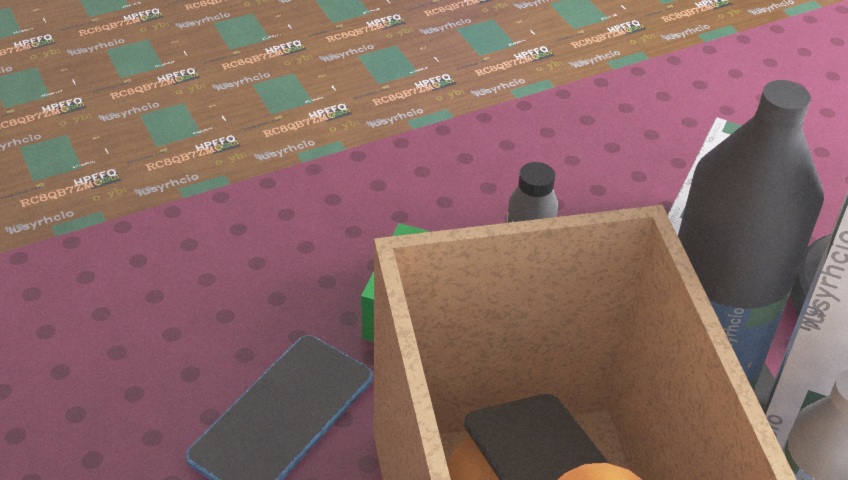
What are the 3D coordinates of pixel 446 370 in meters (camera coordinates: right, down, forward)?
(0.017, 0.097, 0.883)

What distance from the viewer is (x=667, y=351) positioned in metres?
0.810

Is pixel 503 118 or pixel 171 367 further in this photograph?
pixel 503 118

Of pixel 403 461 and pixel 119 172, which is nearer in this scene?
pixel 403 461

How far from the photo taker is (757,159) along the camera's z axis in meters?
0.773

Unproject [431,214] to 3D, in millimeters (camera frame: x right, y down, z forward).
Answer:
(7, -24, 1120)

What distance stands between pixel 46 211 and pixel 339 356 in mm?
1205

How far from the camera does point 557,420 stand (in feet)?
2.782

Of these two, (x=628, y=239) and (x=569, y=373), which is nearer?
(x=628, y=239)

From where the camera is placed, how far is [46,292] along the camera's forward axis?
3.400 feet

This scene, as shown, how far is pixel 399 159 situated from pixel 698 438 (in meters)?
0.496

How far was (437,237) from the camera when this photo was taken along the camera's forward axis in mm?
787

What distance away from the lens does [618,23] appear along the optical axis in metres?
2.480

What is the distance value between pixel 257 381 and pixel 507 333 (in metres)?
0.224

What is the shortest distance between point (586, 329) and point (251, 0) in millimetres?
1780

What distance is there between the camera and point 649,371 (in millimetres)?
851

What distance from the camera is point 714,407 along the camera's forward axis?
73.9 centimetres
